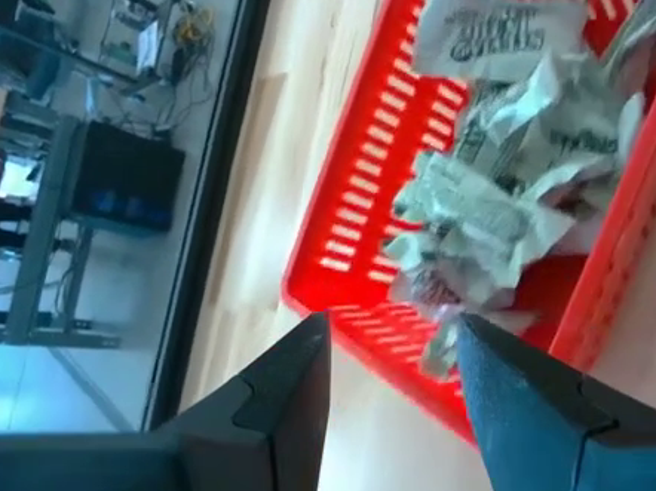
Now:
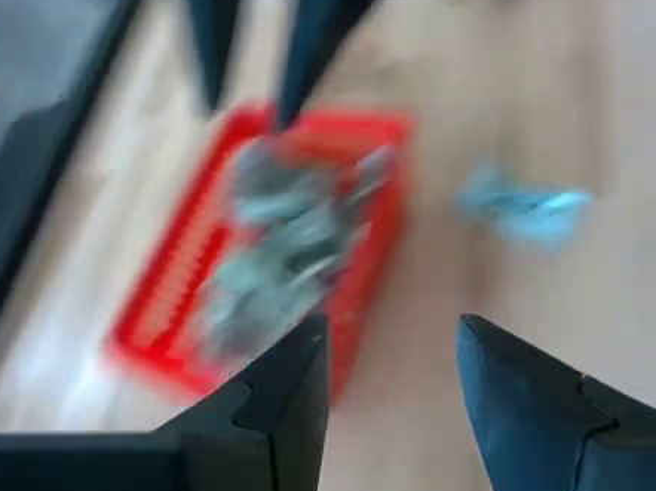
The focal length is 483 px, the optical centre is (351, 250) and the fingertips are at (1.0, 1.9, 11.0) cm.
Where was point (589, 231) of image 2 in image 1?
out of view
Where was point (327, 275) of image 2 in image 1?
[562, 193]
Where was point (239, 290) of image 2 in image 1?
[432, 222]
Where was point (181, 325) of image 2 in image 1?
[378, 250]
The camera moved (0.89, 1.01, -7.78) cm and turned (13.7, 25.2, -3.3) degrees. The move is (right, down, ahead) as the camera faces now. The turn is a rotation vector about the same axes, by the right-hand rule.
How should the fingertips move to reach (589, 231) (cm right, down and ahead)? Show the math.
Same point in image 1: out of view, so can't triangulate
Depth by eye: about 22.5 cm
Right of the camera = (x - centre x) * depth / focal length = (589 - 351) * 22.5 / 483 = 11.1 cm
Down from the camera = (y - centre y) * depth / focal length = (231 - 250) * 22.5 / 483 = -0.9 cm
From the fingertips = (right, down, depth) - fingertips = (11.1, -0.9, 22.5) - (1.0, 1.9, 11.0) = (10.1, -2.8, 11.5) cm
Would the fingertips close on that exact spot? no
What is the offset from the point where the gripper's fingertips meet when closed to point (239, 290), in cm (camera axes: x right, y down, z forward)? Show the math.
Same point in image 1: (432, 222)
Lens distortion: small
Without the rotation = (432, 222) rotated by (-13.7, -25.2, 3.3) degrees = (212, 340)
Parallax in y = 340 - 290 = 50 px
Pixels from centre = 340 - 250 = 90 px
Depth = (focal length * move down - pixels from centre * move ahead) / parallax = (483 * 1.01 - 90 * (-7.78)) / 50 = (487.83 - (-700.2)) / 50 = 1188.03 / 50 = 23.8 cm
Right of the camera = (x - centre x) * depth / focal length = (239 - 351) * 23.8 / 483 = -5.5 cm
Down from the camera = (y - centre y) * depth / focal length = (290 - 250) * 23.8 / 483 = 2.0 cm
From the fingertips = (right, down, depth) - fingertips = (-5.5, 2.0, 23.8) - (1.0, 1.9, 11.0) = (-6.5, 0.1, 12.8) cm
Would the fingertips close on that exact spot? no
